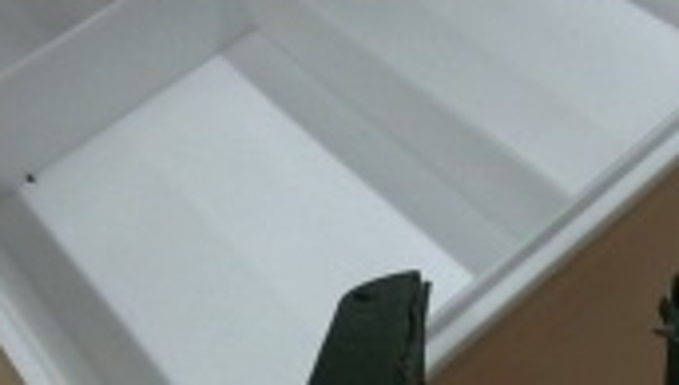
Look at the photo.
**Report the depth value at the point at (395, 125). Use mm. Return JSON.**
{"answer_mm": 179}

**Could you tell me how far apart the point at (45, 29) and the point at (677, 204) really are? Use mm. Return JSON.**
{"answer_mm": 162}

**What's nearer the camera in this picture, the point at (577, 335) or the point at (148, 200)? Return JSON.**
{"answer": "point at (577, 335)"}

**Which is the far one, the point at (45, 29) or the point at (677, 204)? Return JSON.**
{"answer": "point at (45, 29)"}

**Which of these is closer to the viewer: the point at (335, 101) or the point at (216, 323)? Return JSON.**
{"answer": "point at (216, 323)"}

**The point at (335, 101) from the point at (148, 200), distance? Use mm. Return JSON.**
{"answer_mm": 44}

